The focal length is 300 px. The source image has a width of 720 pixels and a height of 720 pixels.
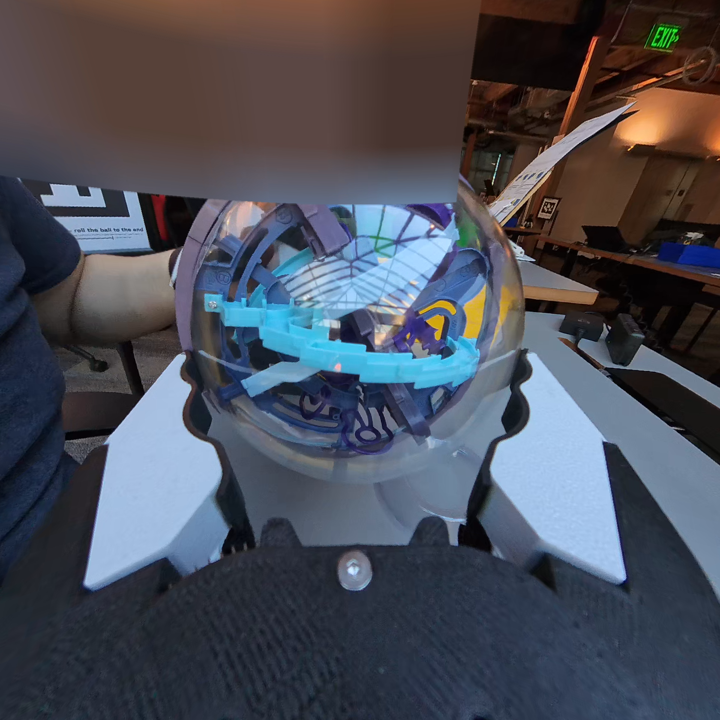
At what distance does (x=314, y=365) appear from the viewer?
0.10m

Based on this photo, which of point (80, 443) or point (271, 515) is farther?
point (80, 443)

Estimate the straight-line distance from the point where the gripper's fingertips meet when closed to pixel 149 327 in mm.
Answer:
269

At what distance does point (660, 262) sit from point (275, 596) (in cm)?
254.3

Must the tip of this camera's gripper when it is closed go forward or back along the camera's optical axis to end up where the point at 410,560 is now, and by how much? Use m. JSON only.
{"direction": "back", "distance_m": 0.102}

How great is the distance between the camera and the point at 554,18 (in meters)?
3.72

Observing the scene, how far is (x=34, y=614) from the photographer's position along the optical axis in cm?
4.9

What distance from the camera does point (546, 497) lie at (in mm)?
65

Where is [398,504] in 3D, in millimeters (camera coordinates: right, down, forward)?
(32, 119, 250)

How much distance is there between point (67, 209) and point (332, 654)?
0.88 metres

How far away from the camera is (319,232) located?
0.346 feet

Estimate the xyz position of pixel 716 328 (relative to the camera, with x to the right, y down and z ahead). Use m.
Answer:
(3.842, -0.337, 3.252)

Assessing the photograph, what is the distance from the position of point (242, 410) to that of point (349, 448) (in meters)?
0.04

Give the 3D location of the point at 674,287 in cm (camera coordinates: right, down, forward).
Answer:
(179.0, -41.0, 171.8)

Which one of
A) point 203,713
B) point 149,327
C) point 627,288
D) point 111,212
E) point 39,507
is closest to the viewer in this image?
point 203,713

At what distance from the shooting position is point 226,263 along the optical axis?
111 mm

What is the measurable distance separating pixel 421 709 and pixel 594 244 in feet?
9.67

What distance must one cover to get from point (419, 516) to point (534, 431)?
0.19 meters

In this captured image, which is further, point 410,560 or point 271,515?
point 271,515

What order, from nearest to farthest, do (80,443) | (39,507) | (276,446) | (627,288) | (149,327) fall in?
(276,446) → (39,507) → (149,327) → (80,443) → (627,288)

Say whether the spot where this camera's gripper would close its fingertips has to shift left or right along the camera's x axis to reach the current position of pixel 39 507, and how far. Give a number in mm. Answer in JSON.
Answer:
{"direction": "left", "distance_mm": 217}

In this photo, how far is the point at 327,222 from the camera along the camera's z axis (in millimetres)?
105

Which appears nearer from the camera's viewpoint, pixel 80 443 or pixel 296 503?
pixel 296 503

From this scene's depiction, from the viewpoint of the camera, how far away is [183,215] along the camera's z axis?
6.517ft

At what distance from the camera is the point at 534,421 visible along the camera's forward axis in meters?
0.09

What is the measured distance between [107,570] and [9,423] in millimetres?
228

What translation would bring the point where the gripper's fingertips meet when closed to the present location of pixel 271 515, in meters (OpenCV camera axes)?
(-0.066, 0.133, 0.080)
